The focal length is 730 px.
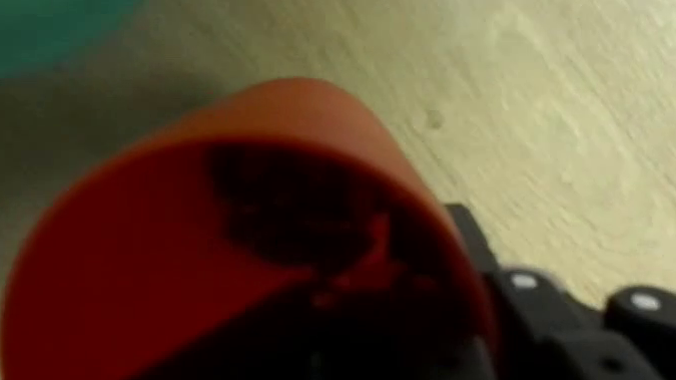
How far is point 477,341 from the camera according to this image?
0.345 ft

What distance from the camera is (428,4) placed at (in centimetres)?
28.5

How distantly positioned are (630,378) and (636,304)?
0.029 meters

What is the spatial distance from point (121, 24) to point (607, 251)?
23.6cm

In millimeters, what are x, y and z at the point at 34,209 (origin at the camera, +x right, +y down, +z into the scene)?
(-131, 8, 308)

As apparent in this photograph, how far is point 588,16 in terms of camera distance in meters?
0.293

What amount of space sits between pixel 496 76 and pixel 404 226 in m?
0.161

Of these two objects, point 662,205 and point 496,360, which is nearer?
point 496,360

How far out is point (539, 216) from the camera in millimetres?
335

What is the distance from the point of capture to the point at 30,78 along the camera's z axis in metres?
0.281

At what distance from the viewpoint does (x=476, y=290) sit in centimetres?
12.1

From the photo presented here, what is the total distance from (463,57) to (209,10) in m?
0.101

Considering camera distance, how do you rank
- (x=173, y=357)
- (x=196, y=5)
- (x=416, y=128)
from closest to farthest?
(x=173, y=357) → (x=196, y=5) → (x=416, y=128)

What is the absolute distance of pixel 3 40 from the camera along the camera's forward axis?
22.1cm

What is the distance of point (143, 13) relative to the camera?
0.275 m

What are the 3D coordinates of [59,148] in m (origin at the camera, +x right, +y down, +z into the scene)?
(-0.116, -0.017, 0.297)

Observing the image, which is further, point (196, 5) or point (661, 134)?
point (661, 134)

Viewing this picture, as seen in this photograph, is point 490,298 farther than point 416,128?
No

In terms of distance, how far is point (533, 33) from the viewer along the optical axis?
29.4 centimetres

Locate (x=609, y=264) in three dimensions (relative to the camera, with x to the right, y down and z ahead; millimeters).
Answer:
(125, 34, 351)

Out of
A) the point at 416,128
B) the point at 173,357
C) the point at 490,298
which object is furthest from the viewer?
the point at 416,128

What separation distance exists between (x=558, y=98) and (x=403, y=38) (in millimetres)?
71

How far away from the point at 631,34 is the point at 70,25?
21.2cm
